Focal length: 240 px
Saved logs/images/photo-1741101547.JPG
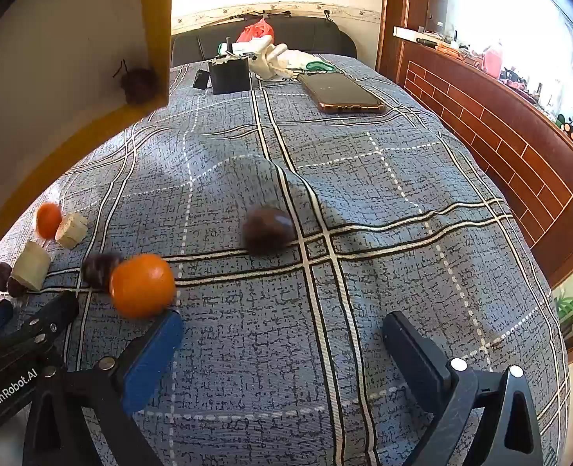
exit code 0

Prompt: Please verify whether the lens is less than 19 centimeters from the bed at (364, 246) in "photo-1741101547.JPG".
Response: yes

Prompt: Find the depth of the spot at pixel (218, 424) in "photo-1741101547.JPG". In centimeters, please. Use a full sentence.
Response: From the lens, the spot at pixel (218, 424) in "photo-1741101547.JPG" is about 7.5 centimeters away.

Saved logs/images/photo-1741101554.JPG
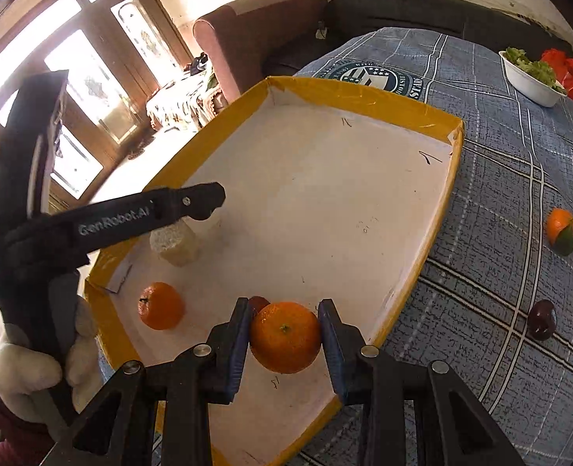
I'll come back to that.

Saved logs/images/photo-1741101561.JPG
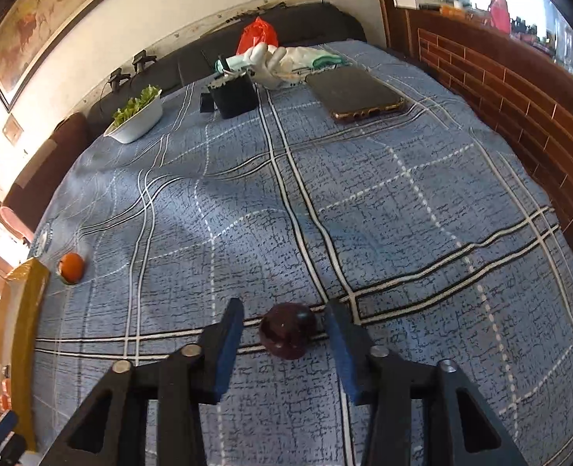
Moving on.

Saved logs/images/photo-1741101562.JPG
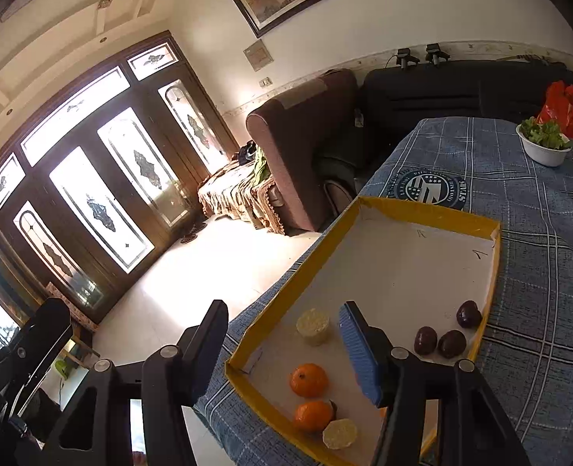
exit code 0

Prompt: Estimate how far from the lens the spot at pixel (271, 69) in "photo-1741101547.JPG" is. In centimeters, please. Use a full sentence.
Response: The depth of the spot at pixel (271, 69) in "photo-1741101547.JPG" is 30.8 centimeters.

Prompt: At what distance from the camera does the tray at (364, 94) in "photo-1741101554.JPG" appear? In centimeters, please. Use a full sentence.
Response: The z-distance from the camera to the tray at (364, 94) in "photo-1741101554.JPG" is 20.1 centimeters.

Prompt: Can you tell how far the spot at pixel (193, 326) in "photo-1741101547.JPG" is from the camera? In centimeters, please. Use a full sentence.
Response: The depth of the spot at pixel (193, 326) in "photo-1741101547.JPG" is 10.7 centimeters.

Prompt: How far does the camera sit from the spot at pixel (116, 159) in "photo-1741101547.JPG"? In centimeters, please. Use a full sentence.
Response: The distance from the camera to the spot at pixel (116, 159) in "photo-1741101547.JPG" comes out to 20.6 centimeters.

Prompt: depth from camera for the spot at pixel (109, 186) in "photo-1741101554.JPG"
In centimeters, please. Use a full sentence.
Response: In camera coordinates, the spot at pixel (109, 186) in "photo-1741101554.JPG" has a depth of 210.4 centimeters.

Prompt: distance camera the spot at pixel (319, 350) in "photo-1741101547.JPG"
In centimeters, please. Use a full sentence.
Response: The image puts the spot at pixel (319, 350) in "photo-1741101547.JPG" at a depth of 9.6 centimeters.

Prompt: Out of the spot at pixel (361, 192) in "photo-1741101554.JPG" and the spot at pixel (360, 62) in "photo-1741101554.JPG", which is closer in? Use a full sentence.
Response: Checking the spot at pixel (361, 192) in "photo-1741101554.JPG" against the spot at pixel (360, 62) in "photo-1741101554.JPG", the one with less depth is the spot at pixel (361, 192) in "photo-1741101554.JPG".

